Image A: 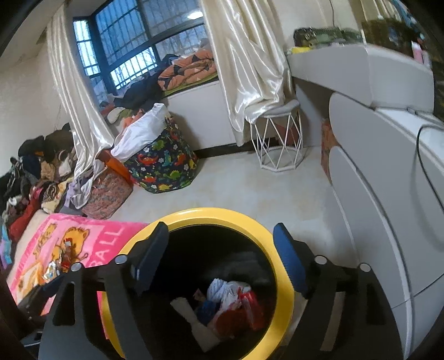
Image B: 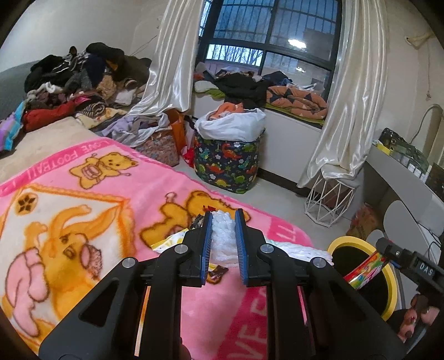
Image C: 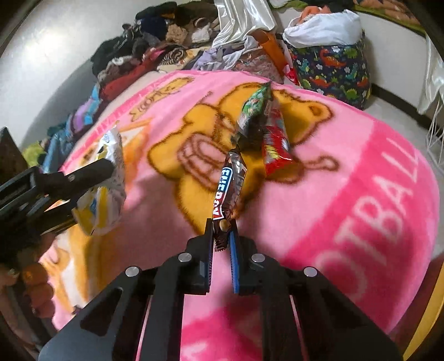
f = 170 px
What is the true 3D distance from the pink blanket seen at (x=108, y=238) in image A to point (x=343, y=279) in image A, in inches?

about 15.9 inches

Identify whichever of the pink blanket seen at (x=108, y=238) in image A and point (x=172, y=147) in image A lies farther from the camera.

point (x=172, y=147) in image A

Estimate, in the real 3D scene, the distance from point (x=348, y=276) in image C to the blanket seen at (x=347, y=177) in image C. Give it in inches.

about 3.1 inches

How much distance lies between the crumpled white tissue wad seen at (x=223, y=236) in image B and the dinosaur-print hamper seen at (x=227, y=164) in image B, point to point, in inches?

about 42.2 inches

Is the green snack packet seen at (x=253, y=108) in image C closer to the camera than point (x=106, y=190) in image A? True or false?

true

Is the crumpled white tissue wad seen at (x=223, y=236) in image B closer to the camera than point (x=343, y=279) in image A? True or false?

false

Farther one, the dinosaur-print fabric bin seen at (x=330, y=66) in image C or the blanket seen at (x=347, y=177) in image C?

the dinosaur-print fabric bin

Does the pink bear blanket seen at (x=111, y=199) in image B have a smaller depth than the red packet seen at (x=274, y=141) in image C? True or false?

false

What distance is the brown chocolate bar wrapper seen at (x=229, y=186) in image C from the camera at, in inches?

about 4.4 inches

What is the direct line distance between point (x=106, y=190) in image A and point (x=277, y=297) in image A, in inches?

about 58.6 inches

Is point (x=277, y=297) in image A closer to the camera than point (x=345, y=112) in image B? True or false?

true

